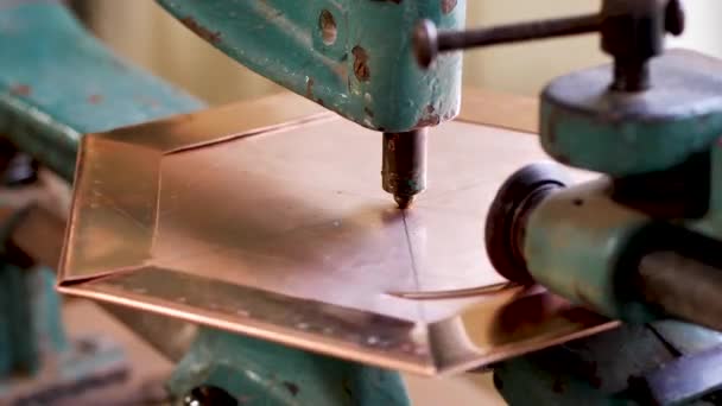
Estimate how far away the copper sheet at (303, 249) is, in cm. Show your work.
Edge pixels: (81, 145), (616, 322)
Actual size ≈ 31.2 cm
Size in pixels = √((616 − 81)² + (322 − 145)²) = 564 px
Focal length ≈ 2030 px
Distance = focal length × actual size ÷ size in pixels = 2030 × 31.2 ÷ 564 = 112.3 cm
